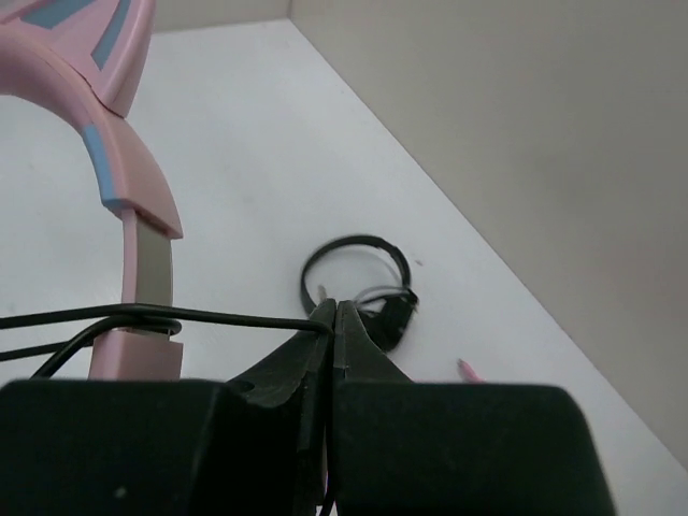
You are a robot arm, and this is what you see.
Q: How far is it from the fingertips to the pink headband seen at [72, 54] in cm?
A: Distance from the claw tips to the pink headband seen at [72, 54] is estimated at 10.8 cm.
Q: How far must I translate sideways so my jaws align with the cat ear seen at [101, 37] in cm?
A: Seen from the wrist camera, the cat ear seen at [101, 37] is offset from the fingertips by 6.4 cm left.
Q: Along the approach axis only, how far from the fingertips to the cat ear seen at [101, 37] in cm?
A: The cat ear seen at [101, 37] lies ahead of the gripper tips, along the gripper axis, by 3.8 cm.
